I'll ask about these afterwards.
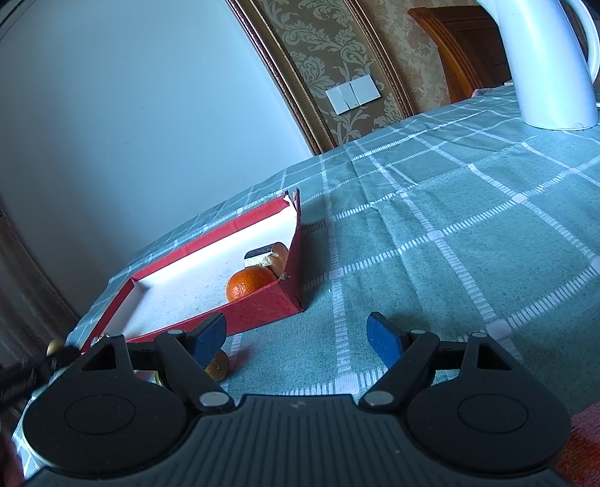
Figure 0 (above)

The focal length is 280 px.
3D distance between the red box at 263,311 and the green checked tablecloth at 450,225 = 167 mm
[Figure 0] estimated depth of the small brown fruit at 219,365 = 178 mm
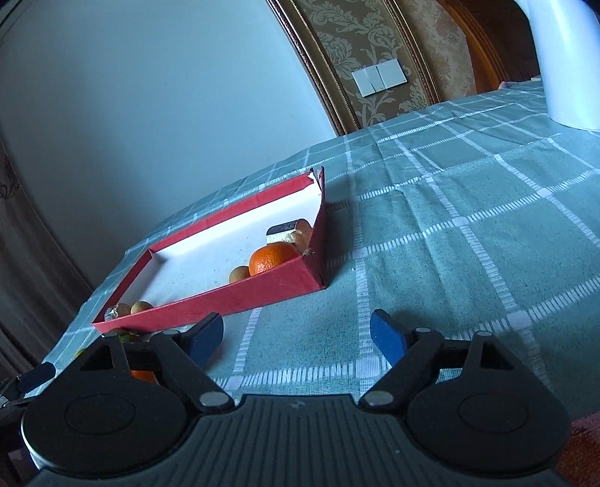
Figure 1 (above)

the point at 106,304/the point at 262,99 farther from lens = The point at 262,99
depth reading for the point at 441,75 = 791 mm
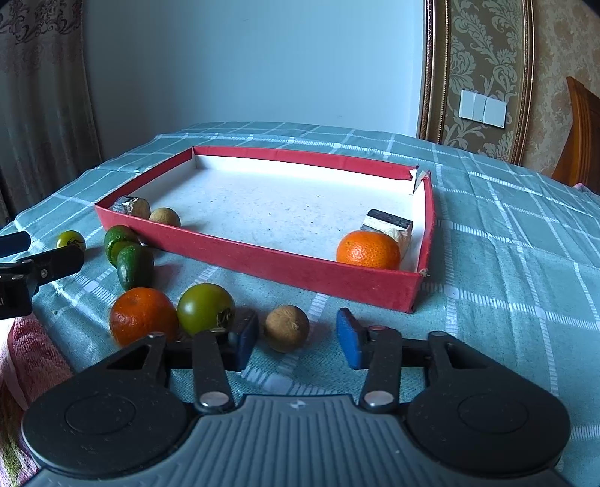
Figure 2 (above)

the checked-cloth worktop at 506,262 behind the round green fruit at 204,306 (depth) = 66 mm
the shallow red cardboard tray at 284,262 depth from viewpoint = 180 mm
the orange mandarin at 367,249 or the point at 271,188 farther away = The point at 271,188
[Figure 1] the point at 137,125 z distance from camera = 797 mm
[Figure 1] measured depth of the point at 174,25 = 647 mm
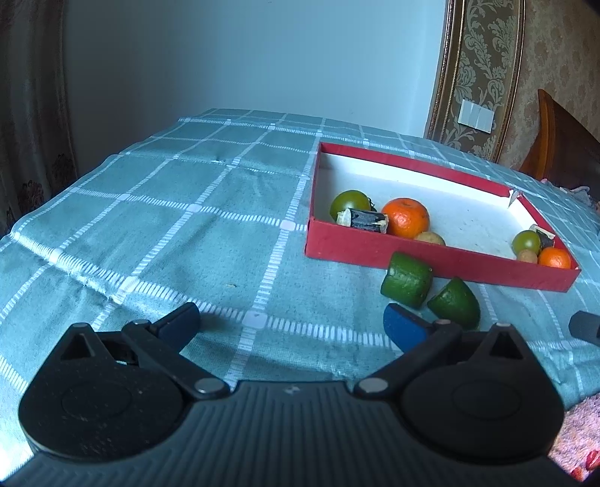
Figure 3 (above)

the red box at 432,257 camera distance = 189 mm
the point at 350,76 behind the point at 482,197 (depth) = 409 mm
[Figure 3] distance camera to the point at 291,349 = 144 mm
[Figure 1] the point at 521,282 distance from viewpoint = 127 mm
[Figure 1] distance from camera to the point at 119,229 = 956 mm
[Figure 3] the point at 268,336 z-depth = 150 mm
